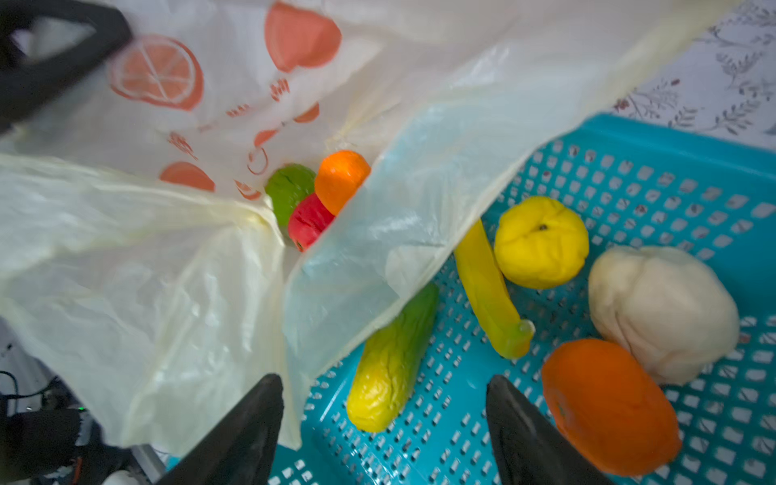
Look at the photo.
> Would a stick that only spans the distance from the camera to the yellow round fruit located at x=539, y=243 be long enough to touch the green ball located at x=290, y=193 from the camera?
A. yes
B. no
B
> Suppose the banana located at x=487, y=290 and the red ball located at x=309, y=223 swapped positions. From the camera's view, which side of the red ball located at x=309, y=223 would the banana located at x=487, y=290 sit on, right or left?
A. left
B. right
A
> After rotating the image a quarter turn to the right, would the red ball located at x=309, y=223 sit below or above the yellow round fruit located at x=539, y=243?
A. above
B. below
A
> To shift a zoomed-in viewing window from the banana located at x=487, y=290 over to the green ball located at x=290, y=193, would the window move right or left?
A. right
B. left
B
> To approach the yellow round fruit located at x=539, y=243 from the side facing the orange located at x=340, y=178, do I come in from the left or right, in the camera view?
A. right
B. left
B
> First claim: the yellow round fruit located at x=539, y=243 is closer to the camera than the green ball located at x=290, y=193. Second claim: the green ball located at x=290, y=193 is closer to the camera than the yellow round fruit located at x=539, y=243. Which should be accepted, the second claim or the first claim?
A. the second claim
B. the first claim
B
